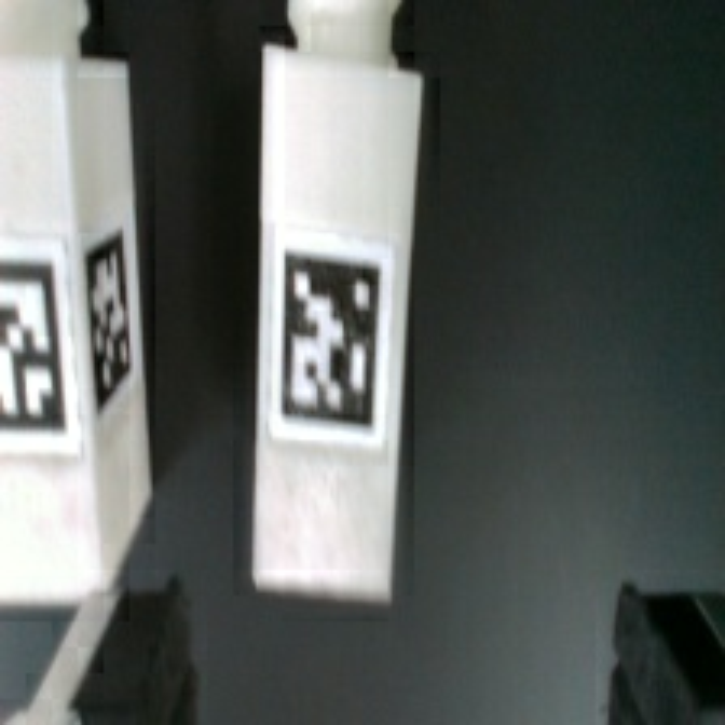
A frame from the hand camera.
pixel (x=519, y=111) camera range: 5.2 in
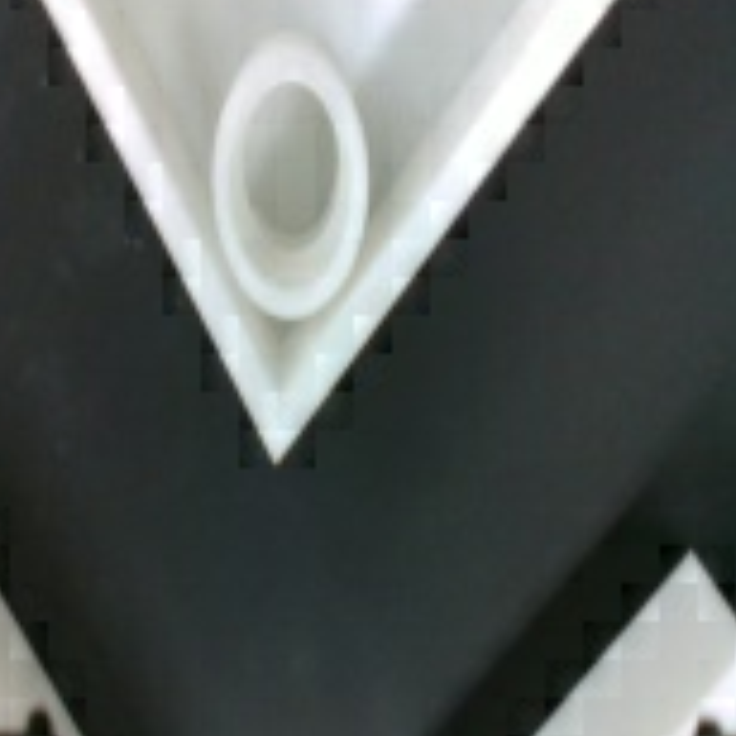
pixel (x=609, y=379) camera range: 8.0 in
